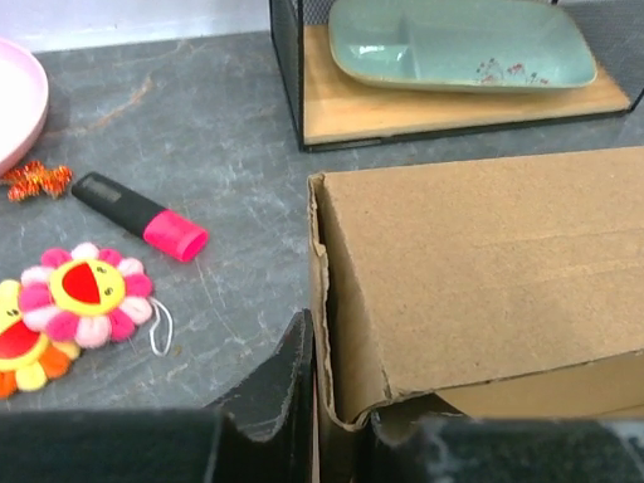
**Do you think the pink marker at (138,216) or the point at (390,206) is closer to the camera?**
the point at (390,206)

**Report the depth value at the green tray at (459,39). [centimeters]**
44.1 cm

**need distance the point at (532,364) to the pink marker at (138,216)
[centimeters]**
29.7 cm

**Work out which of the point at (600,108) and the point at (532,364) is closer to the camera.**
the point at (532,364)

**need distance the green tray at (459,39) to the point at (390,206)
[centimeters]**
39.5 cm

